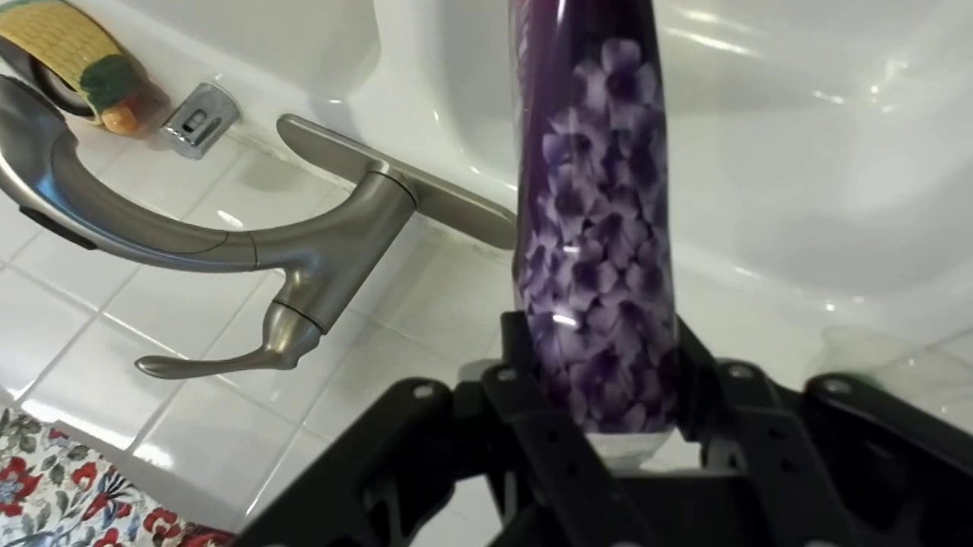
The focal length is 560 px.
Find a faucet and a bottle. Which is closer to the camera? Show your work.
Faucet: pixel (329, 248), depth ~ 44.2 cm
Bottle: pixel (593, 257), depth ~ 13.4 cm
Comparison: 13.4 < 44.2
Closer to the camera: bottle
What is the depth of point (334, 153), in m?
0.513
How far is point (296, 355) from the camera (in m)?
0.432
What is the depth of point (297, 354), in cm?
43.2
